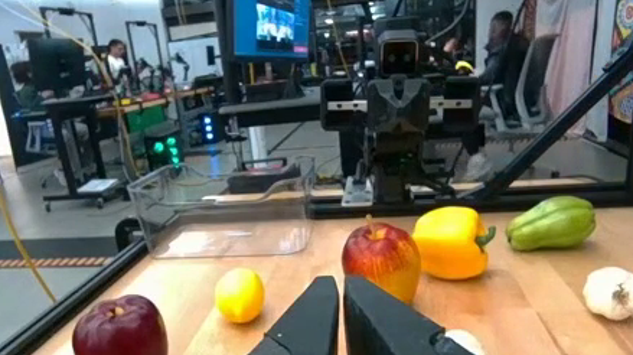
the apple at [118, 334] lateral offset from the fingertips = 14 centimeters left
the apple at [118, 334] forward offset from the fingertips along the approach axis = 20 centimeters
gripper advance to level with the lemon = 32 centimeters
the lemon left-right relation to gripper = Left
